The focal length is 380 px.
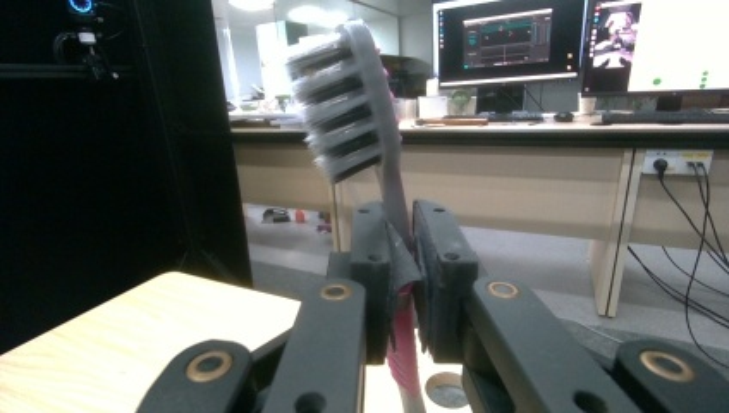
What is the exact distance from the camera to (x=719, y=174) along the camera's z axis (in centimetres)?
115.2

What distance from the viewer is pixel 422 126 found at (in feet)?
5.245

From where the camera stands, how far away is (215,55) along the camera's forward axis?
1.292m

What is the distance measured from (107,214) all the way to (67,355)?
1033 millimetres

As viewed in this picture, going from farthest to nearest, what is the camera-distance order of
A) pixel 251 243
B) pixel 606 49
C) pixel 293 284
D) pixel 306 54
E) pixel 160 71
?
1. pixel 251 243
2. pixel 293 284
3. pixel 606 49
4. pixel 160 71
5. pixel 306 54

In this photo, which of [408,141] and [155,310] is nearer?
[155,310]

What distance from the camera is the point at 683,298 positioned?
1563 mm

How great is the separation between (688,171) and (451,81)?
990mm

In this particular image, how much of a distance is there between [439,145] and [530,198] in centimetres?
41.5

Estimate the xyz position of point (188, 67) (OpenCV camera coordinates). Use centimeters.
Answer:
(-63.0, -49.7, 133.1)

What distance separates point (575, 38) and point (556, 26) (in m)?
0.090

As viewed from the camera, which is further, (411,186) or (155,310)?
(411,186)

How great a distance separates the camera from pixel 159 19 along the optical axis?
51.03 inches

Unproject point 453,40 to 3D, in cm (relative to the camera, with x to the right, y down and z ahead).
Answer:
(40.8, -76.3, 171.0)

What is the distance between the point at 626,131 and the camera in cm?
119.3

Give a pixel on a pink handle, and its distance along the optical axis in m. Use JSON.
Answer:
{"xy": [403, 348], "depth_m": 0.095}

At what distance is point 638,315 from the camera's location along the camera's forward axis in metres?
1.483

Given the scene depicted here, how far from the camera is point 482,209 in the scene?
155.5 cm
